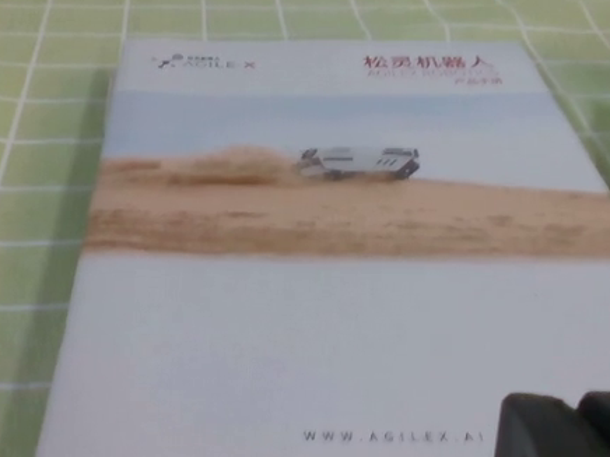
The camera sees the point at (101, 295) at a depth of 11.5 in.
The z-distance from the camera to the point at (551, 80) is 19.3 in.
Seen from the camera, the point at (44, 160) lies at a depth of 15.8 in.
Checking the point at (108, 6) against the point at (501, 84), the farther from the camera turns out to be the point at (108, 6).
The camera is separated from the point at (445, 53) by 18.1 in.
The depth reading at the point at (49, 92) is 17.9 in.
